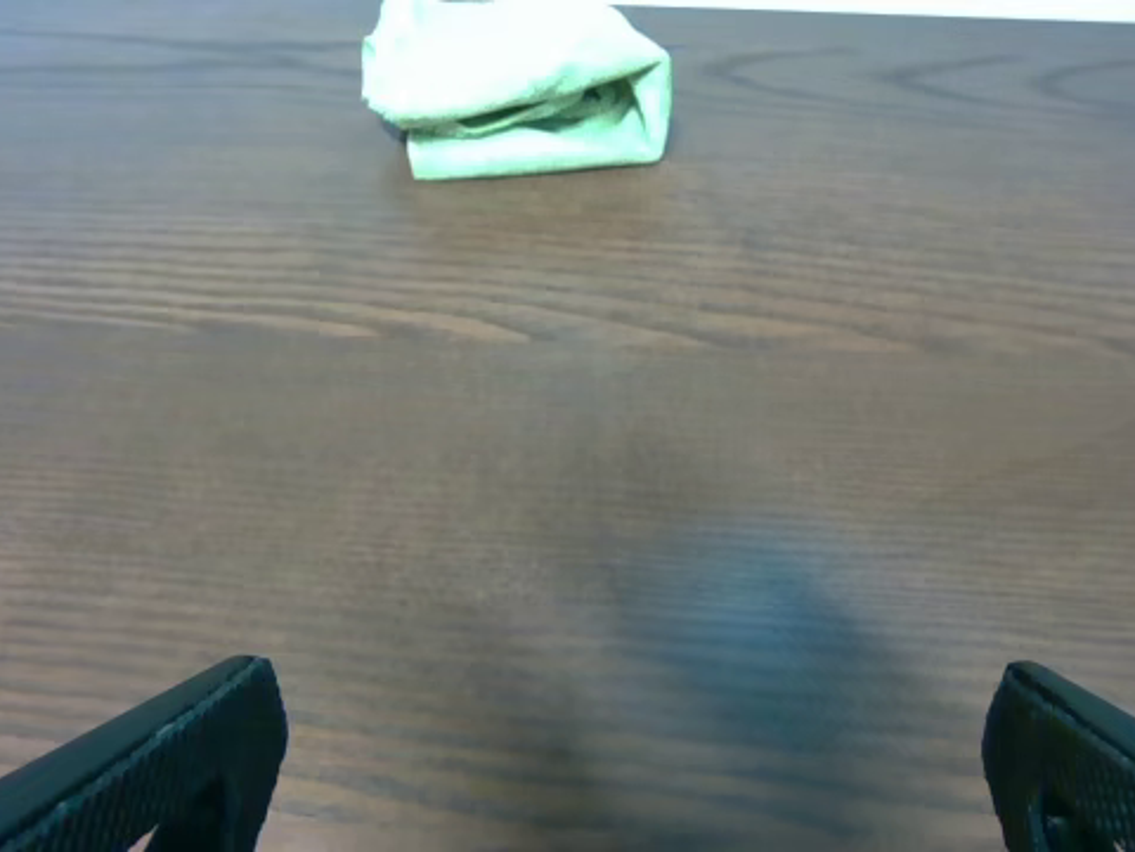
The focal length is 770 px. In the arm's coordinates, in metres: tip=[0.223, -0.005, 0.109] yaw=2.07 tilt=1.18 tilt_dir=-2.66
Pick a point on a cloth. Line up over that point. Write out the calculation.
Cloth: at (519, 84)
Spot straight below the gripper: below the image
Gap right in the image: about -0.049 m
Gap up in the image: about 0.322 m
Image right, in the arm's axes = (cos(yaw), sin(yaw)) = (cos(2.07), sin(2.07)) = (-0.479, 0.878)
Image up, in the arm's axes = (-sin(yaw), cos(yaw)) = (-0.878, -0.479)
Move = gap right * image right + gap up * image up = -0.049 * (-0.479, 0.878) + 0.322 * (-0.878, -0.479) = (-0.259, -0.197) m
Goal = tip + move = (0.223, -0.005) + (-0.259, -0.197) = (-0.036, -0.202) m
Length of the move = sqrt((-0.259)^2 + (-0.197)^2) = 0.325 m
Lined up to begin with (within 0.02 m)? 0.325 >= 0.02, so no
